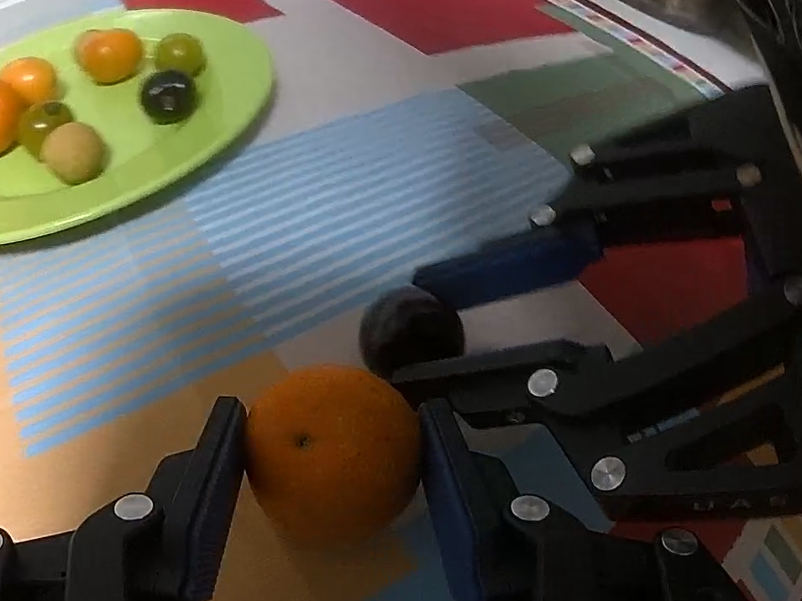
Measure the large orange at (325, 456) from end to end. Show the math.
Physical size ≈ 3.7 cm
Edges: (248, 460), (421, 452)
Size in the image = √((421 − 248)² + (460 − 452)²) = 173 px
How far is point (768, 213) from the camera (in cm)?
8.5
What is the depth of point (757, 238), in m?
0.085
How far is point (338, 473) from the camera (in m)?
0.097
